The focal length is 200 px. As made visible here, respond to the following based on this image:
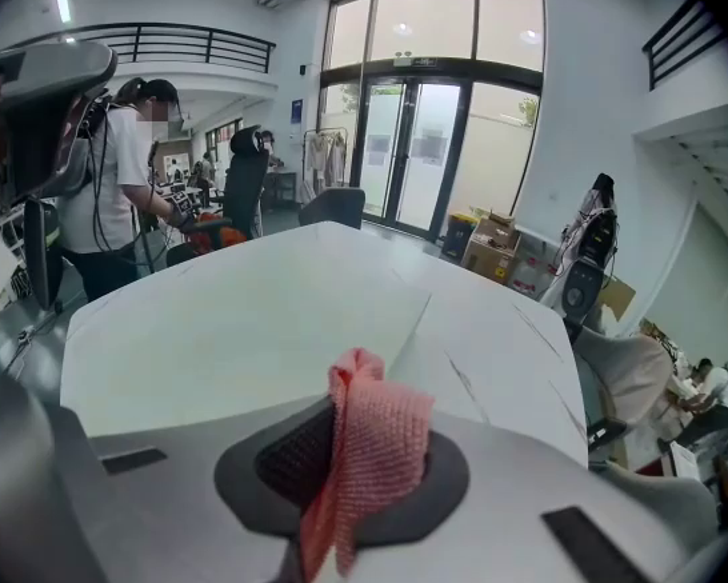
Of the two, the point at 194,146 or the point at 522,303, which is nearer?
the point at 522,303

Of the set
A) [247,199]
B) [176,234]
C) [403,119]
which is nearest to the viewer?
[247,199]

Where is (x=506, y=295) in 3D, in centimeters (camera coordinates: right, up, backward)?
(31.3, -0.7, -40.1)

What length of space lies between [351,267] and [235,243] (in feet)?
3.153

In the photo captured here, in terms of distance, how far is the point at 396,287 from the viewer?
357 mm

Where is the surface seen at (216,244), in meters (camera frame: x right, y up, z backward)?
(-0.717, 0.235, -0.831)

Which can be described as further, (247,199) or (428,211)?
(428,211)

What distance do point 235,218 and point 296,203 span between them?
3217mm

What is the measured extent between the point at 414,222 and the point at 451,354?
3.351 meters

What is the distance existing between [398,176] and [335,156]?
41.81 inches

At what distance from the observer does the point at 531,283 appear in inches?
74.15

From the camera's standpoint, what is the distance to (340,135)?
275.5cm

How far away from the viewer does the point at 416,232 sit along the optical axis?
3.313m

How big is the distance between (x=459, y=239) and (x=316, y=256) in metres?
2.714

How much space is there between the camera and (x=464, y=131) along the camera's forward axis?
88.59 inches

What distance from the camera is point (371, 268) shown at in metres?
0.403

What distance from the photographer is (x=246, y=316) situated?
9.52 inches

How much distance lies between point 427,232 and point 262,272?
3.269 metres

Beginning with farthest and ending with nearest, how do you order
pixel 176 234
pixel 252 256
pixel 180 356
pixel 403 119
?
pixel 403 119 > pixel 176 234 > pixel 252 256 > pixel 180 356

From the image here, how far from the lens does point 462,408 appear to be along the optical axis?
18.4 centimetres

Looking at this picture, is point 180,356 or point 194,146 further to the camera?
point 194,146

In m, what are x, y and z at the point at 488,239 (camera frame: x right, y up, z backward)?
(1.402, 0.583, -2.068)

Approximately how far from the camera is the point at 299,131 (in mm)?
3124
